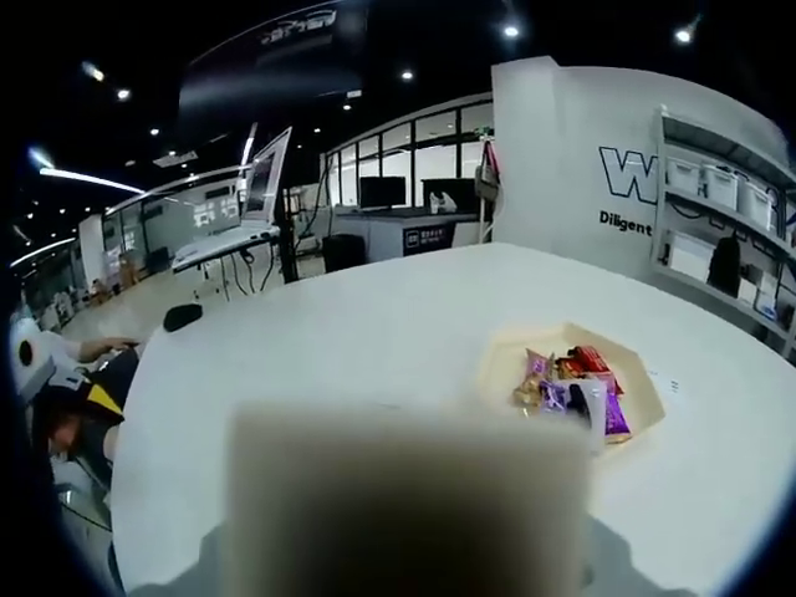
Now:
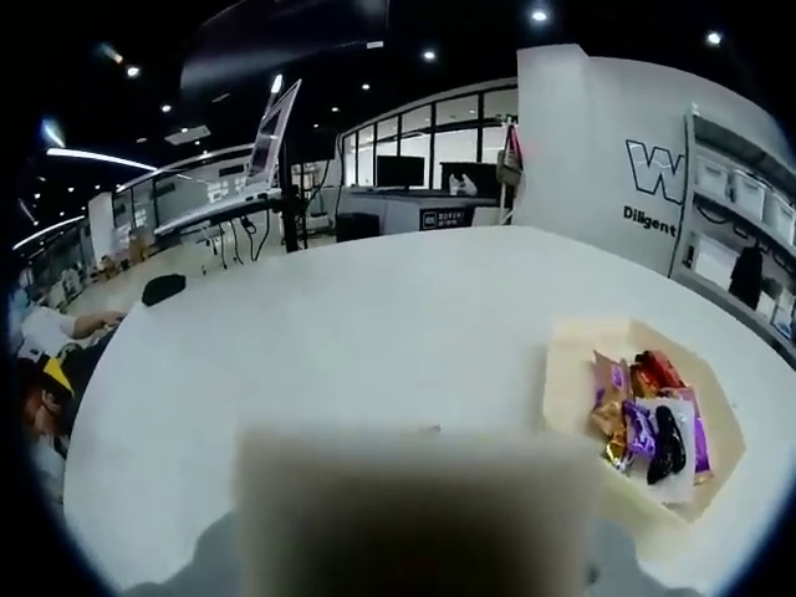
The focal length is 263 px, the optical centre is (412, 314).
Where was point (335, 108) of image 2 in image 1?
[317, 129]
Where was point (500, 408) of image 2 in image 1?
[453, 390]
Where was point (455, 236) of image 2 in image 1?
[433, 259]
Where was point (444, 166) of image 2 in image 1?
[425, 183]
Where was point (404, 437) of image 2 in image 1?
[388, 409]
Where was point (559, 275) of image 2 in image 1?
[519, 289]
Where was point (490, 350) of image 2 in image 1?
[450, 353]
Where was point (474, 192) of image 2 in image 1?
[454, 208]
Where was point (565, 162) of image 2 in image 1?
[540, 173]
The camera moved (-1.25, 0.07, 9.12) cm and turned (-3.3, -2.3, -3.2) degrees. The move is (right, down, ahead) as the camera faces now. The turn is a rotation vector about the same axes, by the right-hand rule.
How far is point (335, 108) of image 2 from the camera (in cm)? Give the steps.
In image 1: (317, 129)
Lens distortion: too large to triangulate
Depth by eye ≈ 384.0 cm
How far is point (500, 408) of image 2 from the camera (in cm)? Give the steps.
In image 1: (453, 390)
Lens distortion: too large to triangulate
Depth by eye ≈ 16.1 cm
